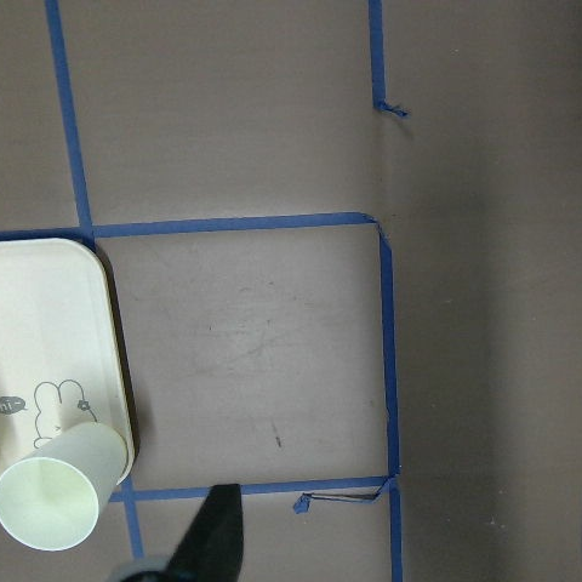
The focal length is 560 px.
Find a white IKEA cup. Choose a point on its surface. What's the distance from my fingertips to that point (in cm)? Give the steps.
Where the fingertips would meet: at (418, 494), depth ≈ 16.0 cm
White IKEA cup: at (52, 494), depth ≈ 46.2 cm
Forward = object depth − fingertip depth = 46.2 − 16.0 = 30.2 cm
Right of the fingertips ≈ -27.8 cm
Down from the fingertips ≈ 10.8 cm
Distance = √(forward² + right² + down²) = √(30.2² + (-27.8)² + 10.8²) = 42.4 cm
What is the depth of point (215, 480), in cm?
50.6
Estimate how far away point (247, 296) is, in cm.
47.1
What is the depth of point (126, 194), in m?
0.449
